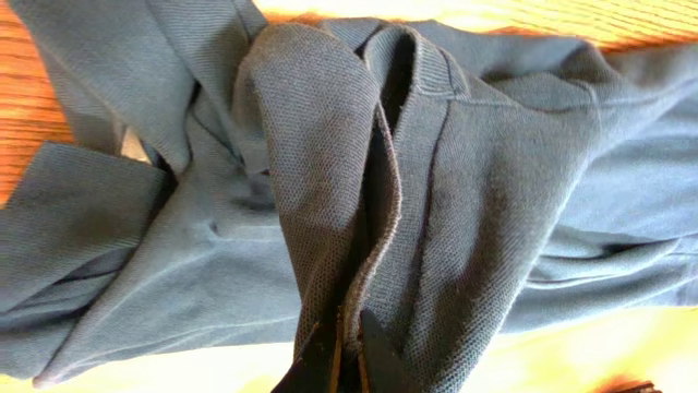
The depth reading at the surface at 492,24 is 21.2 cm.
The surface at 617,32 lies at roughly 24.3 cm from the camera.
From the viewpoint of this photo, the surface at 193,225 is 18.2 cm away.
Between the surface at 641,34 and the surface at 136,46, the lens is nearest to the surface at 136,46.
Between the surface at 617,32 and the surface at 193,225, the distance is 30.2 cm.
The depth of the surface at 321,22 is 17.9 cm.
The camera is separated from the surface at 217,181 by 17.1 cm.
